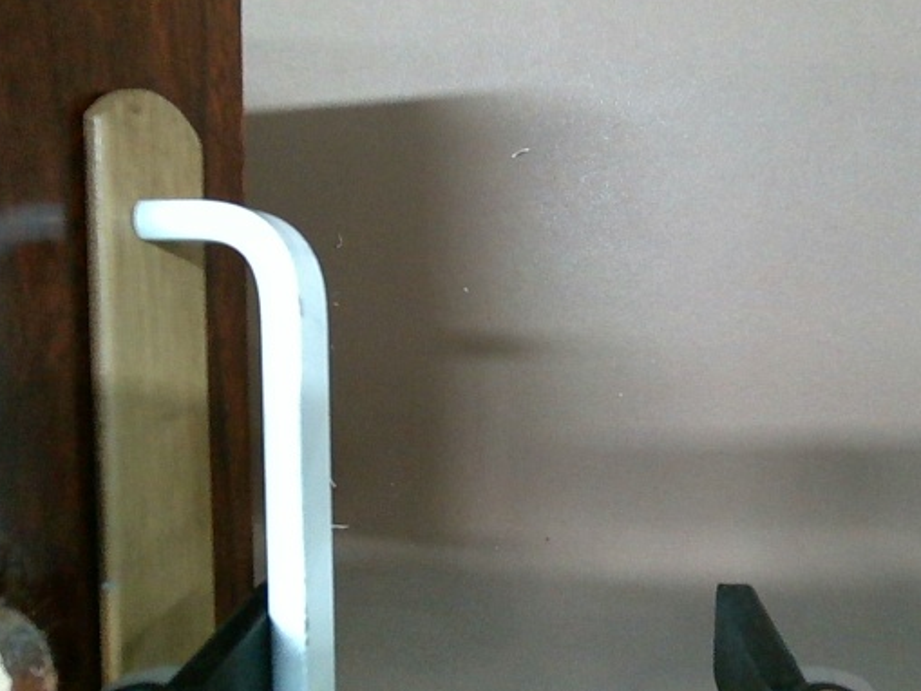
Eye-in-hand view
How far is the pale wooden backing plate located at column 149, row 328 from the white handle located at column 286, row 272?
A: 289 mm B: 38 mm C: 147 mm D: 75 mm
Answer: B
Give me the width of the pale wooden backing plate located at column 149, row 328, please. Answer in mm.
Answer: 22 mm
